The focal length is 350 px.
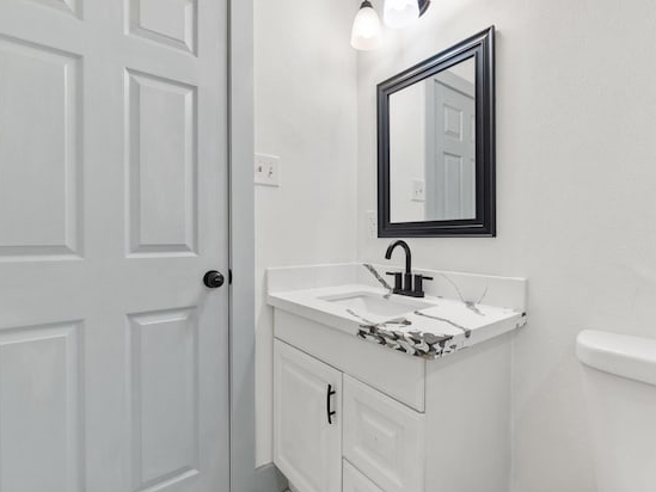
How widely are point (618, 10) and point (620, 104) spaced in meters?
0.24

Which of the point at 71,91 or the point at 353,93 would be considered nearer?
the point at 71,91

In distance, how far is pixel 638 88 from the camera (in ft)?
2.62

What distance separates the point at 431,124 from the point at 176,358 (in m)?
1.22

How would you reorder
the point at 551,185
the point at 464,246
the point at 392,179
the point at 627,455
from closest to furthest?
the point at 627,455, the point at 551,185, the point at 464,246, the point at 392,179

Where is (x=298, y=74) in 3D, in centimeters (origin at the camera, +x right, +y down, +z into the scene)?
(-12, -70, 143)

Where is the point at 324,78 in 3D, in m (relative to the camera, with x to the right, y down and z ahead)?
(-0.01, -0.72, 1.51)

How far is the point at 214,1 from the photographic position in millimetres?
1214

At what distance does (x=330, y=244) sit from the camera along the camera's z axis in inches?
60.8

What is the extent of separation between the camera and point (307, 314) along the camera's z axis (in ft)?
3.72

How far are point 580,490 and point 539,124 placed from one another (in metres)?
1.02

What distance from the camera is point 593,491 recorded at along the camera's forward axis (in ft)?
2.88

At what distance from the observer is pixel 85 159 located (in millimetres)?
1024

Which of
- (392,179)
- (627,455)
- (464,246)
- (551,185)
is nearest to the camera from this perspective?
(627,455)

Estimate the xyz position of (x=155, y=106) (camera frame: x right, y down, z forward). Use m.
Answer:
(-0.53, -0.43, 1.12)

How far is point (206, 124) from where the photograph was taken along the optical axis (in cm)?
121

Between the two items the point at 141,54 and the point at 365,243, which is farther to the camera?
the point at 365,243

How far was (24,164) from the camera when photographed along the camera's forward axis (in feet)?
3.14

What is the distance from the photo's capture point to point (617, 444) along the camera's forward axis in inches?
27.9

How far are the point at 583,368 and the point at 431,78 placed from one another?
3.48 ft

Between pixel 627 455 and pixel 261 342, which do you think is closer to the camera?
pixel 627 455

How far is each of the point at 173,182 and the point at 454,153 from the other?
95cm

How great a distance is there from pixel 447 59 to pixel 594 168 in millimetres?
634
